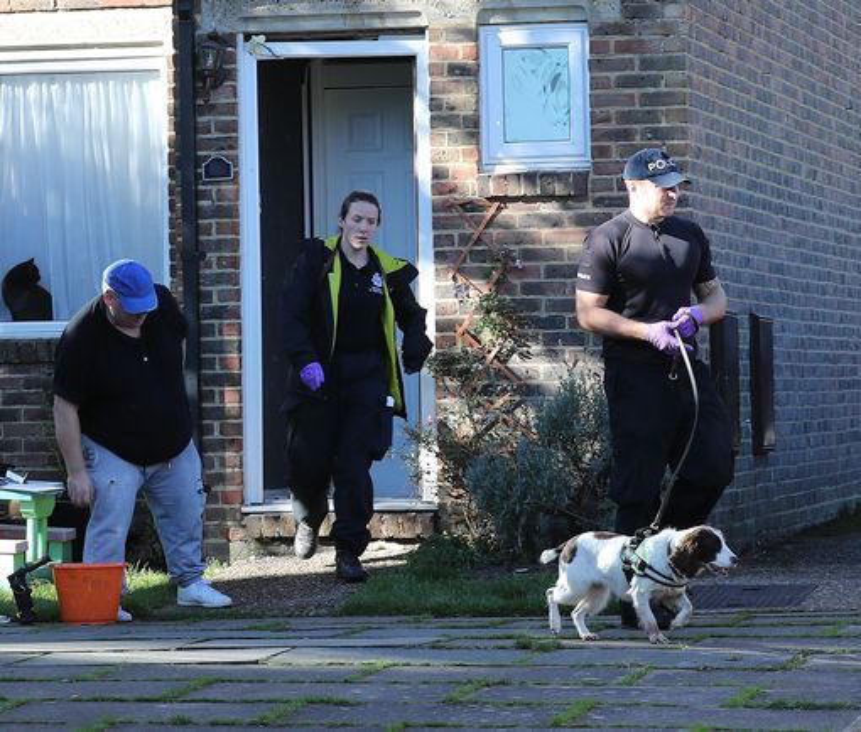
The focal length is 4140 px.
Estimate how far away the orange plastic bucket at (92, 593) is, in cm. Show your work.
Endpoints: (54, 587), (122, 587)
Actual size ≈ 28.7 cm
Size in the image = 122 − 54 = 68 px
Depth = focal length × actual size / size in the image = 4140 × 28.7 / 68 = 1747.3 cm
